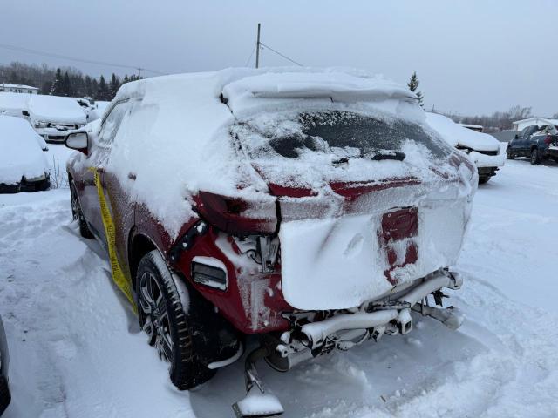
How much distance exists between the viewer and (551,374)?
264cm

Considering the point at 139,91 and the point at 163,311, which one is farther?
the point at 139,91

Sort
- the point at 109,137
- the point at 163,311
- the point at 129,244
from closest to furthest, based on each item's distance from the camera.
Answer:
the point at 163,311
the point at 129,244
the point at 109,137

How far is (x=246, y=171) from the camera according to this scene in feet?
6.37

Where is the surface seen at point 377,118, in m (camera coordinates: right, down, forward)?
(0.61, -0.56, 2.58)

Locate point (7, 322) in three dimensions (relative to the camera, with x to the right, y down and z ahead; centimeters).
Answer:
(-200, 84, 307)

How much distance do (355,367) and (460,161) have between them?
1.52 metres

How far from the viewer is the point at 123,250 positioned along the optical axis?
3.02 m

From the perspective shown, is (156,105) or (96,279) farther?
(96,279)

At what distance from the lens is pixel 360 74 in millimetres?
3061

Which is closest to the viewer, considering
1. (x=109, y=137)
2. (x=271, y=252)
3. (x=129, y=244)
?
(x=271, y=252)

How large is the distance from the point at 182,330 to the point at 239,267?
558mm

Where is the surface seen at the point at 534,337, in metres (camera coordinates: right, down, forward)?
(1.86, 0.94, 3.04)

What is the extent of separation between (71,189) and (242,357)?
136 inches

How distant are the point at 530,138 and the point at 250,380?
16895mm

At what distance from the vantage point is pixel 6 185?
6.35 m

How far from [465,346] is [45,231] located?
4.64 m

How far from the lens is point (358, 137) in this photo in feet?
7.72

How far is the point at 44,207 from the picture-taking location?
18.9 feet

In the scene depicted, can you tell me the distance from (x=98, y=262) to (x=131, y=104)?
5.52ft

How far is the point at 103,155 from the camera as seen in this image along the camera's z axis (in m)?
3.56

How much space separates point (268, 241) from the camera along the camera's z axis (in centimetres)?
192

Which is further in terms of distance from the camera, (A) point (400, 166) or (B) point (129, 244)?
(B) point (129, 244)
